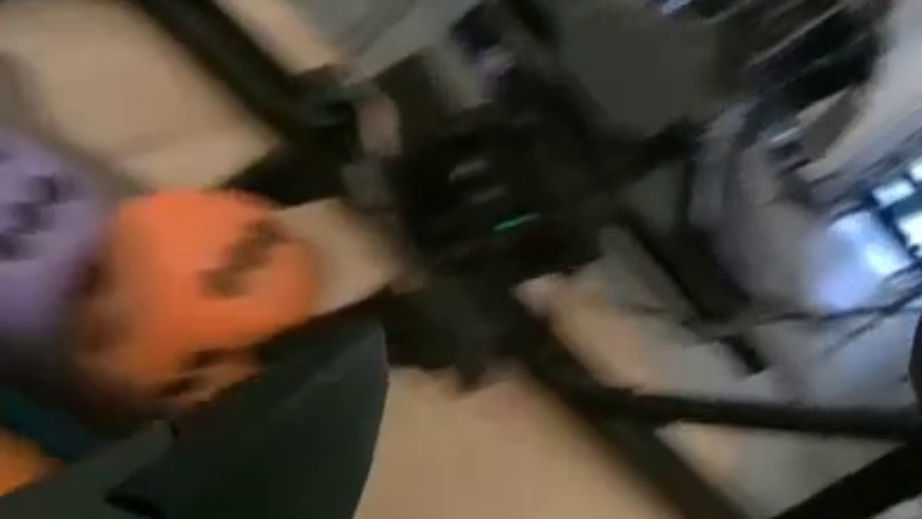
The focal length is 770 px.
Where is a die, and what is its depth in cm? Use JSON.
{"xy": [203, 286], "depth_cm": 31.2}
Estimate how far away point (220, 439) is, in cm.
7.0
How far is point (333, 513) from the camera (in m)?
0.089
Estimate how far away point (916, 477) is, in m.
0.634
